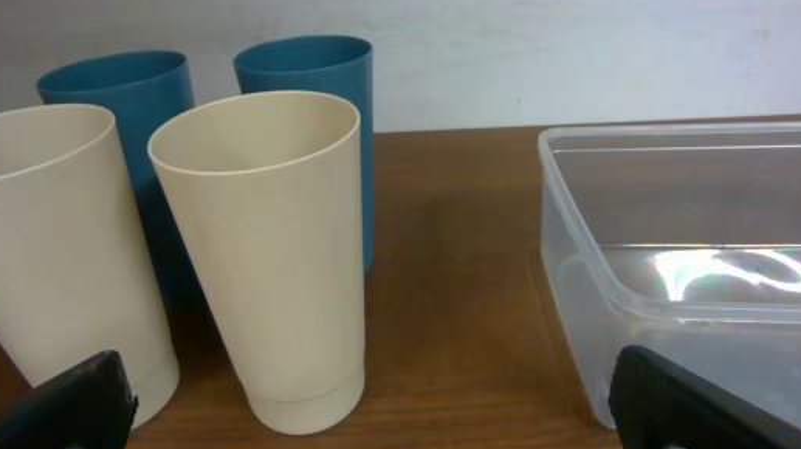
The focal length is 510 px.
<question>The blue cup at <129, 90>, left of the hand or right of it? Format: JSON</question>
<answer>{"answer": "left"}</answer>
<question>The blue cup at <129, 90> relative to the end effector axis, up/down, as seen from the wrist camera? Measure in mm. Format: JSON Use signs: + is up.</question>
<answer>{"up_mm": 3}</answer>
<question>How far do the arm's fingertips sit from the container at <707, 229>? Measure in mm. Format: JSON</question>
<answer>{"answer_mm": 379}</answer>
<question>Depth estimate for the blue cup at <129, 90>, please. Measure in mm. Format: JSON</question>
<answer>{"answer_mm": 281}</answer>
